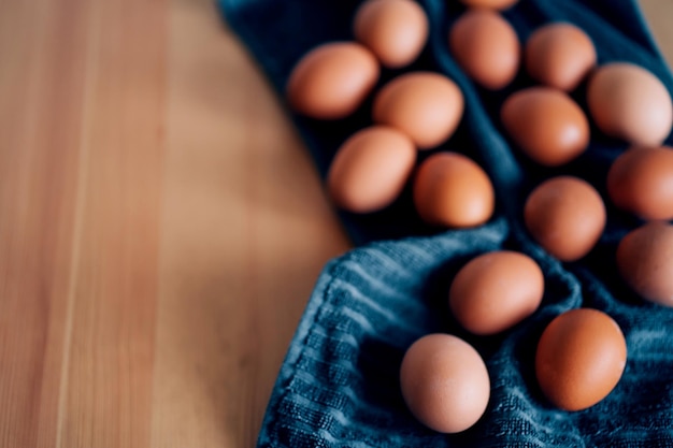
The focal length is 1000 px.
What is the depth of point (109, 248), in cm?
58.5
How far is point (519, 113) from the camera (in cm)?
59.6
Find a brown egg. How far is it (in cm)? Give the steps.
Position in the image: (444, 383)
Edges: (424, 336), (466, 429)
Apparent size = √((466 − 424)² + (429 − 336)²) = 102 px
Actual size ≈ 5.0 cm
Depth = focal length × actual size ÷ apparent size = 1000 × 5.0 ÷ 102 = 49.0 cm
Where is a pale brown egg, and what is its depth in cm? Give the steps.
Position in the image: (580, 358)
Edges: (560, 407), (599, 311)
Apparent size = √((599 − 560)² + (407 − 311)²) = 104 px
Actual size ≈ 5.2 cm
Depth = focal length × actual size ÷ apparent size = 1000 × 5.2 ÷ 104 = 50.0 cm
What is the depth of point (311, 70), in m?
0.617
